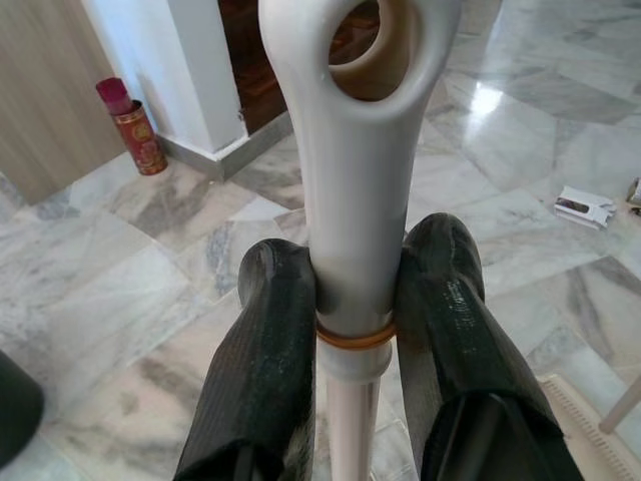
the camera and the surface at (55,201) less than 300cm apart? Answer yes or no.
yes
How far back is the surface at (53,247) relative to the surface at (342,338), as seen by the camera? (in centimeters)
109.6cm
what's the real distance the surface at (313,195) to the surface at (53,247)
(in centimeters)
137.3cm
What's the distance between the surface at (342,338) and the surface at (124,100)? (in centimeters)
134.8cm
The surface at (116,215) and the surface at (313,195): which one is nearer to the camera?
the surface at (313,195)
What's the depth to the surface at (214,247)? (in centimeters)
114.7cm
